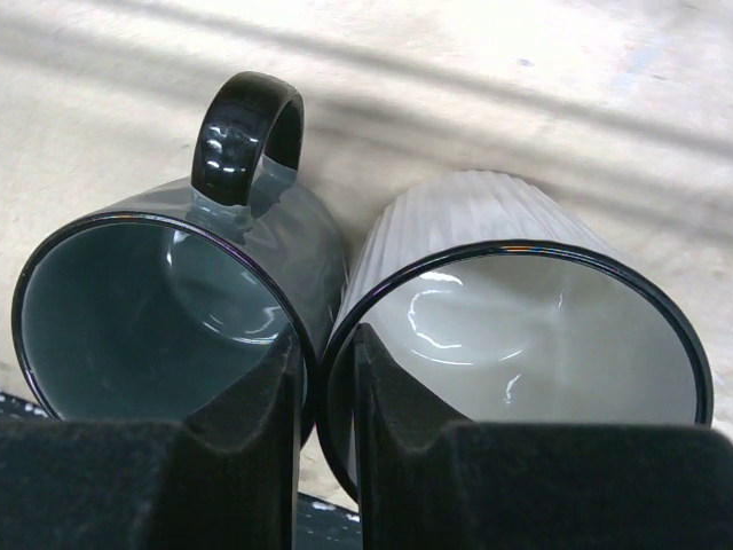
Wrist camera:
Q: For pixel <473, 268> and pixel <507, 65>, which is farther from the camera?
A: pixel <473, 268>
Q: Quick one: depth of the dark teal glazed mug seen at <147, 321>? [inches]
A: 7.0
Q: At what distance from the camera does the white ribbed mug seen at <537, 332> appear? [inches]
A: 8.0
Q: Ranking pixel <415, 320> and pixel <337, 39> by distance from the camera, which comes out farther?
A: pixel <415, 320>
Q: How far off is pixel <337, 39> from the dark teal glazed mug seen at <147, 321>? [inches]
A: 4.9
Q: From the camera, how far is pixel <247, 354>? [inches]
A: 7.8
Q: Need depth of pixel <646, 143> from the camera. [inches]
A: 7.2
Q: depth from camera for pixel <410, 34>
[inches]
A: 7.0
